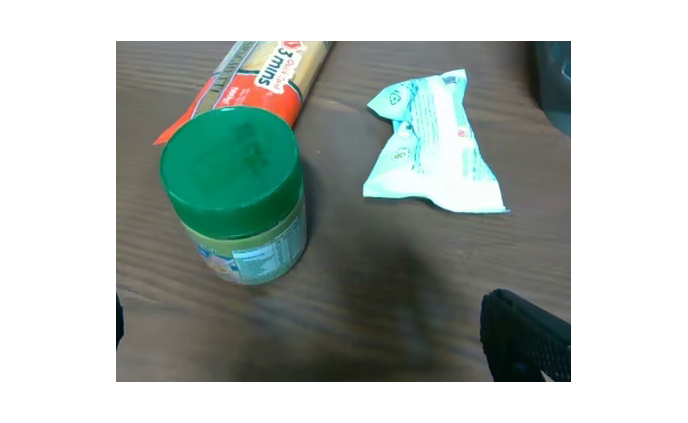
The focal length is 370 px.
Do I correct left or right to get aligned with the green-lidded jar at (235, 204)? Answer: left
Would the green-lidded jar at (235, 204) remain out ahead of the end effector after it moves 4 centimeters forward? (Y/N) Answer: Y
